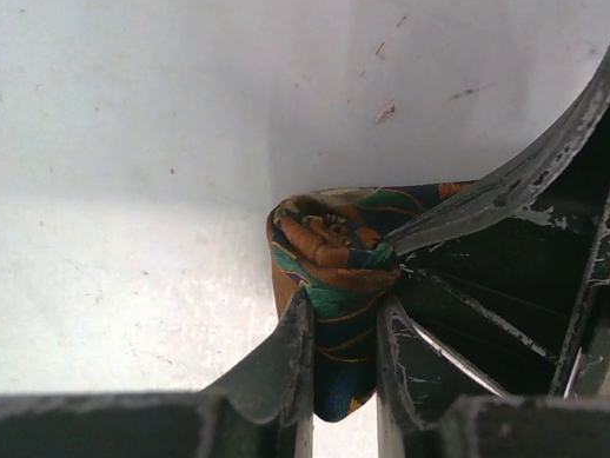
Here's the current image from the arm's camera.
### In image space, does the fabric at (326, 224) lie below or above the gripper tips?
above

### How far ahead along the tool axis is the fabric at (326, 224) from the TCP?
approx. 22 mm

